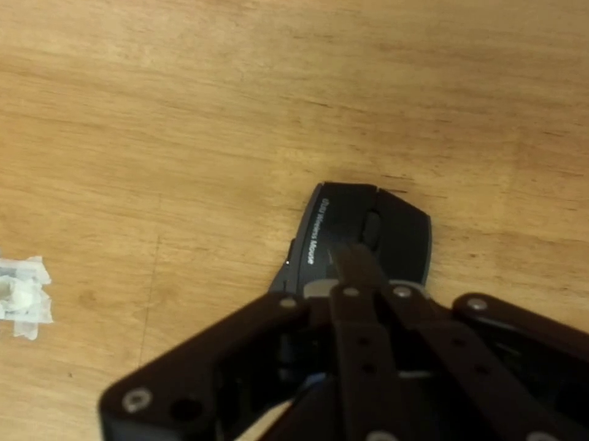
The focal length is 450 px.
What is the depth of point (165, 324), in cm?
22.7
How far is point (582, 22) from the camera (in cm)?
19.8
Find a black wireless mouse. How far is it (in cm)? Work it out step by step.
Pixel: (354, 213)
Opposite edges: (295, 237), (430, 246)
Span in the image = sqrt((430 - 295)**2 + (246 - 237)**2) = 135 px
True span ~ 5.8 cm
Depth = focal length * true span / span in the image = 450 * 5.8 / 135 = 19.3 cm
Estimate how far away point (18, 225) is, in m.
0.228
